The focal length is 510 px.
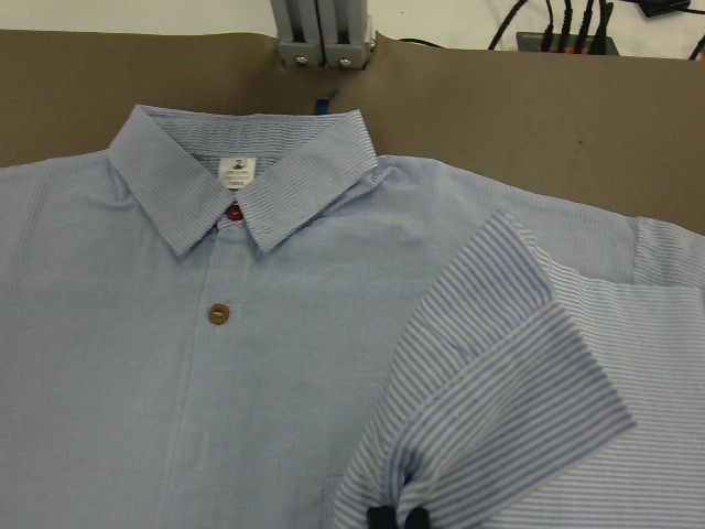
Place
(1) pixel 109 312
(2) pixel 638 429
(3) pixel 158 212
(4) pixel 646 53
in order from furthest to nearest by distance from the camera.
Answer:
(4) pixel 646 53 > (3) pixel 158 212 > (1) pixel 109 312 > (2) pixel 638 429

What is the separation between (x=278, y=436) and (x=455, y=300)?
0.15 metres

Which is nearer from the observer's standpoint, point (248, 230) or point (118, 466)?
point (118, 466)

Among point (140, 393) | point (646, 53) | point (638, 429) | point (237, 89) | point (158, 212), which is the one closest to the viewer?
point (638, 429)

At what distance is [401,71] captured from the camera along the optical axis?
1.263 ft

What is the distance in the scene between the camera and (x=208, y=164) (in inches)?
14.30

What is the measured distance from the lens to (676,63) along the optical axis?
0.38 meters

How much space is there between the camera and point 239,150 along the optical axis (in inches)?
14.37

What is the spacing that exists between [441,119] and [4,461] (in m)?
0.35

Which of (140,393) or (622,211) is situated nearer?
(140,393)

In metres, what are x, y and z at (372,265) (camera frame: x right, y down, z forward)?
(0.012, 0.001, 0.327)

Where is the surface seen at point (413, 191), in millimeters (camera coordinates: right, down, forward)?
(41, -49, 346)

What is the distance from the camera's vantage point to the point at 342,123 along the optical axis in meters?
0.36

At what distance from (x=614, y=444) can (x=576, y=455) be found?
13.1 cm

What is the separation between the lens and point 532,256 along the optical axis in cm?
19.3

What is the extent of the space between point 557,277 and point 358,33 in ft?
0.70

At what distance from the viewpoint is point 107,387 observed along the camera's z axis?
30.5 cm

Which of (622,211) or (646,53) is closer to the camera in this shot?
(622,211)

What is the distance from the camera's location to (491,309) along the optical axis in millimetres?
186

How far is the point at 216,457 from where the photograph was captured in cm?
28.6

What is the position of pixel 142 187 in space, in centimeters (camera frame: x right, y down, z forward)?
(-14.7, -5.2, 35.4)

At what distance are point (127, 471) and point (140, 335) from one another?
0.08 metres

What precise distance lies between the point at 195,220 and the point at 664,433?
309mm
